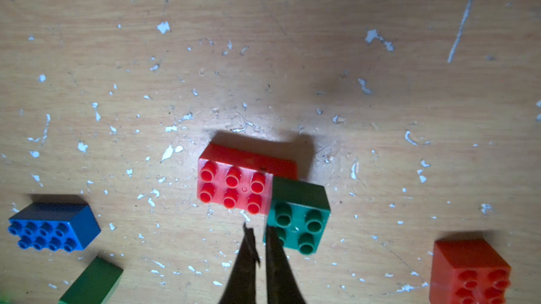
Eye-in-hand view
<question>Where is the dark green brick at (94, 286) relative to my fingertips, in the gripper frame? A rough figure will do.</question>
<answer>The gripper should go 15 centimetres to the left, 13 centimetres down and 4 centimetres forward.</answer>
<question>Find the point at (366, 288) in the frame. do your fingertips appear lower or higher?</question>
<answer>In the frame, the fingertips appear higher than the point at (366, 288).</answer>
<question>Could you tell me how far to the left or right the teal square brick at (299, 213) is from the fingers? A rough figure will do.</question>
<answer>2 centimetres to the right.</answer>
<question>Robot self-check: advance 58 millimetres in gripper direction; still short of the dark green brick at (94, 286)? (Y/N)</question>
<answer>N</answer>
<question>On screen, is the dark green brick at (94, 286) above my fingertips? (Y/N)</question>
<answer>N.</answer>
